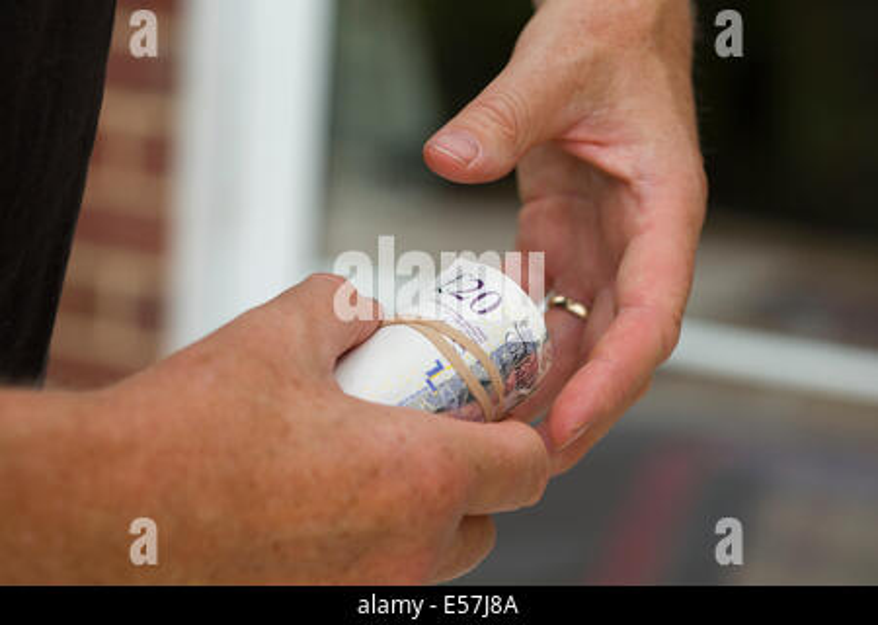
Prompt: Give your best guess for how wide the rolled banknote seen at (434, 372) is. [millimetres]
Response: 46 mm

Prompt: What's the distance to the rolled banknote seen at (434, 372) from the camera position in millimetres?
Response: 518 mm

